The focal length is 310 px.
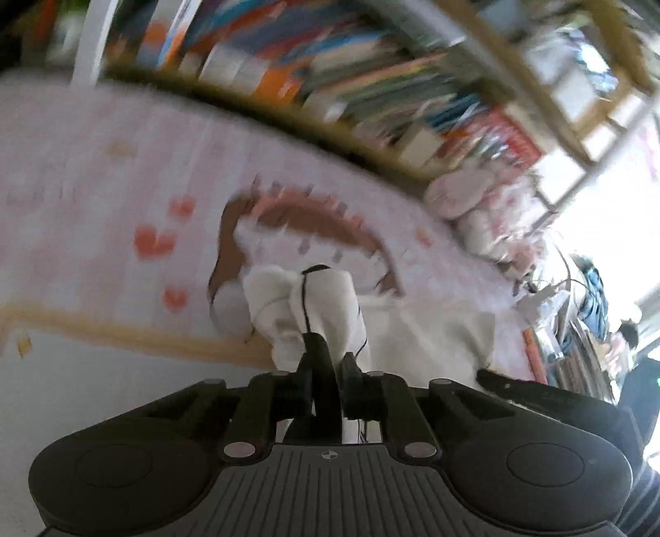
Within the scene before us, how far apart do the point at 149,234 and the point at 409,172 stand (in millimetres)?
438

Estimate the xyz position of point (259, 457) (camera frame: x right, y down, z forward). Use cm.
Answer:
(-1.5, 3.7, 5.8)

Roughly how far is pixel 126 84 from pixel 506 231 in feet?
2.267

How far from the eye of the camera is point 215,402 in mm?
78

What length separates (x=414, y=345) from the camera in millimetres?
222

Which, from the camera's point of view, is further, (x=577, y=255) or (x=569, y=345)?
(x=577, y=255)

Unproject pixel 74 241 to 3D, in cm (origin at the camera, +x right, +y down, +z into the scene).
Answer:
(-18.2, -3.0, 16.2)

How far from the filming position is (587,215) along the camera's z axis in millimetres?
1102

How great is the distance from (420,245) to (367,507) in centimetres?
40.8

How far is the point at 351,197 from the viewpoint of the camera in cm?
39.6

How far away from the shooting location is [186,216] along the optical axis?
0.765ft

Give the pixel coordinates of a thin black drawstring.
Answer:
(305, 298)

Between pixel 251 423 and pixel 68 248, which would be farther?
pixel 68 248

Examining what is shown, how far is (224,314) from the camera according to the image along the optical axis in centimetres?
20.3

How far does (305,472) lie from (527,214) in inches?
24.24

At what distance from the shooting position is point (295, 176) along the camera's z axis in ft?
1.174

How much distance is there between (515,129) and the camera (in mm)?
507

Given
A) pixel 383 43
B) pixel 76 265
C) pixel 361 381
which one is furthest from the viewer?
pixel 383 43
